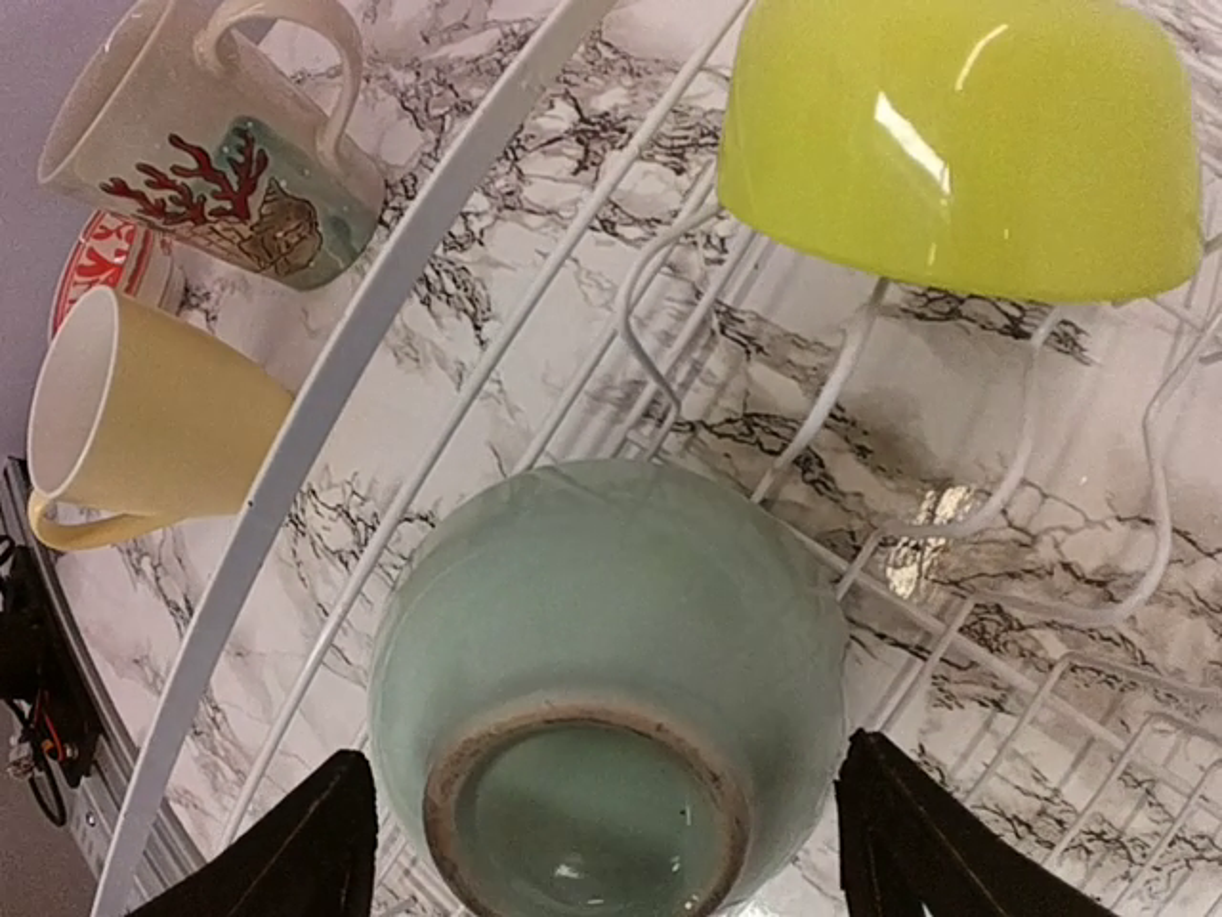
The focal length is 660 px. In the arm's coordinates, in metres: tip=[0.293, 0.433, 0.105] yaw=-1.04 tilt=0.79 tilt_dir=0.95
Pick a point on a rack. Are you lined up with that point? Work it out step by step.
Rack: pixel (1138, 726)
Spot straight below the gripper: (602, 787)
Error right in the image ≈ 0.124 m
Error up in the image ≈ -0.016 m (measured parallel to the ground, though from here the point appears above the landing spot)
Image right, in the arm's axes = (cos(yaw), sin(yaw)) = (cos(-1.04), sin(-1.04)) = (0.506, -0.862)
Image up, in the arm's axes = (-sin(yaw), cos(yaw)) = (0.862, 0.506)
Move = error right × image right + error up × image up = 0.124 × (0.506, -0.862) + (-0.016) × (0.862, 0.506) = (0.049, -0.115) m
Target = tip + move = (0.293, 0.433) + (0.049, -0.115) = (0.342, 0.318) m
Distance to move = √(0.049² + (-0.115)²) = 0.125 m
Lined up (within 0.02 m)? 0.125 ≥ 0.02, so no
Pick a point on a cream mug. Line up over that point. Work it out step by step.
Cream mug: pixel (184, 134)
Spot straight below the gripper: (602, 787)
Error right in the image ≈ -0.146 m
Error up in the image ≈ 0.180 m
Image right, in the arm's axes = (cos(yaw), sin(yaw)) = (cos(-1.04), sin(-1.04)) = (0.506, -0.862)
Image up, in the arm's axes = (-sin(yaw), cos(yaw)) = (0.862, 0.506)
Move = error right × image right + error up × image up = -0.146 × (0.506, -0.862) + 0.180 × (0.862, 0.506) = (0.081, 0.217) m
Target = tip + move = (0.293, 0.433) + (0.081, 0.217) = (0.374, 0.650) m
Distance to move = √(0.081² + 0.217²) = 0.232 m
Lined up before moving (within 0.02 m)? 0.232 ≥ 0.02, so no
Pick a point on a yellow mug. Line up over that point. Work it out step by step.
Yellow mug: pixel (155, 421)
Spot straight below the gripper: (602, 787)
Error right in the image ≈ -0.163 m
Error up in the image ≈ 0.085 m
Image right, in the arm's axes = (cos(yaw), sin(yaw)) = (cos(-1.04), sin(-1.04)) = (0.506, -0.862)
Image up, in the arm's axes = (-sin(yaw), cos(yaw)) = (0.862, 0.506)
Move = error right × image right + error up × image up = -0.163 × (0.506, -0.862) + 0.085 × (0.862, 0.506) = (-0.009, 0.184) m
Target = tip + move = (0.293, 0.433) + (-0.009, 0.184) = (0.284, 0.617) m
Distance to move = √((-0.009)² + 0.184²) = 0.184 m
Lined up before moving (within 0.02 m)? 0.184 ≥ 0.02, so no
